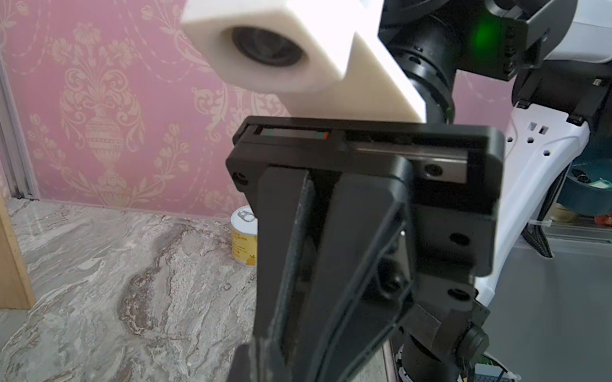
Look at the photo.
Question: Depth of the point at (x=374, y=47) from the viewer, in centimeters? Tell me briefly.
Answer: It's about 10.8 cm away.

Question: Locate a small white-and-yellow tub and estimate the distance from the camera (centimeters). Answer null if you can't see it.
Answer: (x=244, y=236), 60.1 cm

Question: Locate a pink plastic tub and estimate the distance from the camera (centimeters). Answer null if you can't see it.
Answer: null

